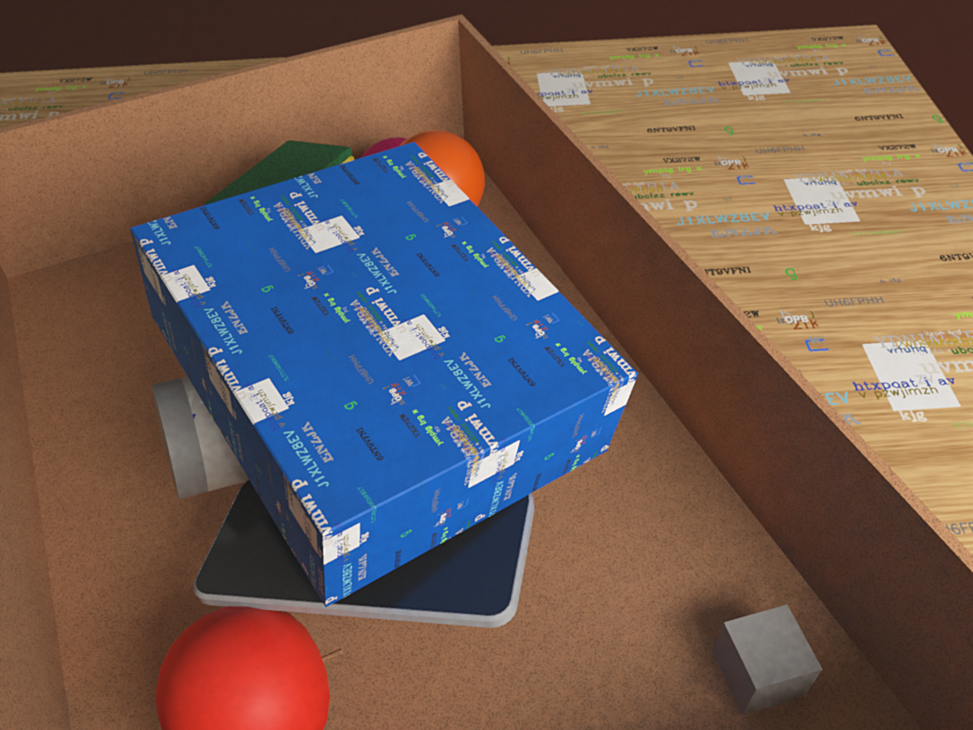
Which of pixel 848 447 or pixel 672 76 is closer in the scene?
pixel 848 447

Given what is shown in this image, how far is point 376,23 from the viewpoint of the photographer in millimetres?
2562

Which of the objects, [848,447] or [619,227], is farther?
[619,227]

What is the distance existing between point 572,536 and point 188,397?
229 millimetres

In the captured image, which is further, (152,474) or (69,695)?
(152,474)

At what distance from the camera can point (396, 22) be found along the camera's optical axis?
2.563 metres

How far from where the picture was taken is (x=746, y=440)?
1.625ft

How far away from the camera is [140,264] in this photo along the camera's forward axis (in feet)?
1.432

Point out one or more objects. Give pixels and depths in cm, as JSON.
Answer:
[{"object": "box", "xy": [378, 358], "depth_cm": 38.8}]

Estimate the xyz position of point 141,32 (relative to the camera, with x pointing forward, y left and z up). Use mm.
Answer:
(2562, 1020, 984)

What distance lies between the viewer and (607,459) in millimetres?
545

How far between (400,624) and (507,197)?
0.376 m

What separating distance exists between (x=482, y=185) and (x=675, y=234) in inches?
7.38

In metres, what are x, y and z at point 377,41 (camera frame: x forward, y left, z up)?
(0.669, 0.084, 0.250)

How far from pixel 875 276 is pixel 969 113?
186.6 cm

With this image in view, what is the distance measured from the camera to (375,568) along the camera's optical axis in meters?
0.380

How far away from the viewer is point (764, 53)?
2.854 feet

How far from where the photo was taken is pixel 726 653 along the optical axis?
44.1 centimetres
